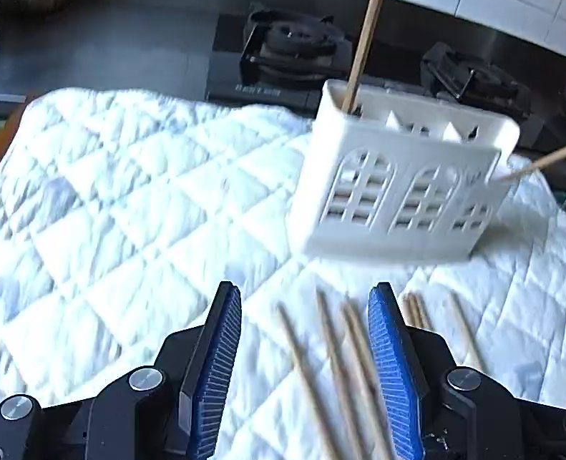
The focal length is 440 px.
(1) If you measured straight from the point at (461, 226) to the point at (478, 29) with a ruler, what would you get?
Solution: 88.2 cm.
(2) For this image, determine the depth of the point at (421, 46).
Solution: 103.3 cm.
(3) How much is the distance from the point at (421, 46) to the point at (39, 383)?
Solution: 110.1 cm.
